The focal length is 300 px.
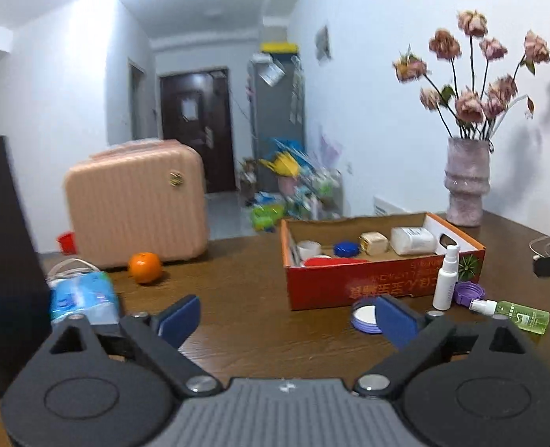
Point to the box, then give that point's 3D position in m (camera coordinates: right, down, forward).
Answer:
[381, 277], at (0.152, 0.078, 0.398)

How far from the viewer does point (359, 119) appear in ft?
5.860

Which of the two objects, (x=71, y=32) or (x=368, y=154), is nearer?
(x=368, y=154)

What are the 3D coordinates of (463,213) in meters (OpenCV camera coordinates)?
(0.509, -0.028, 0.680)

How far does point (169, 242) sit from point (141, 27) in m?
4.093

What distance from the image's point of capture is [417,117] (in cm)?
116.9

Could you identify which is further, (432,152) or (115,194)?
(432,152)

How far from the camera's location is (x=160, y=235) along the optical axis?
22.39 inches

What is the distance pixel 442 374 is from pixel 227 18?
4479mm

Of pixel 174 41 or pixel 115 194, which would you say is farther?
pixel 174 41

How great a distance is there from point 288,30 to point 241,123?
5.921ft

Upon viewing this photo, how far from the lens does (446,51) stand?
47.0 centimetres

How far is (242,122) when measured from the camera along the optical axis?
4623 millimetres

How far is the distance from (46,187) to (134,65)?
1.835m

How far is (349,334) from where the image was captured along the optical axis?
14.00 inches

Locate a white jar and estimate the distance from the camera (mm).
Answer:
[413, 241], 537 mm

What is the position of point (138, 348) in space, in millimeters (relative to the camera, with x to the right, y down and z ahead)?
(-40, 36, 74)

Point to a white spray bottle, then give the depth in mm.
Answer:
(446,279), 353 mm

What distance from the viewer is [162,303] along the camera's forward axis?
1.493ft

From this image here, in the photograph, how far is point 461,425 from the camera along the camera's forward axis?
38 mm
